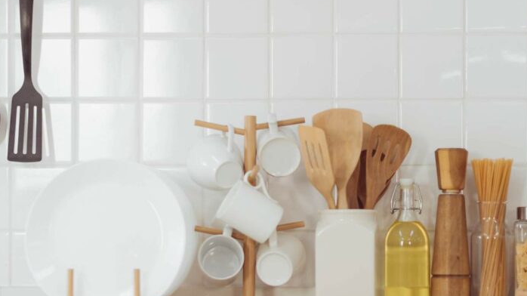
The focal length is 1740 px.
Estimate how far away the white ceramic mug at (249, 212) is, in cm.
261.5
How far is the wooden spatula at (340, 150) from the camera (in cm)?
264.2
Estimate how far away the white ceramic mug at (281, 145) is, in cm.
264.9
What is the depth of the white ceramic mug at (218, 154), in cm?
263.6
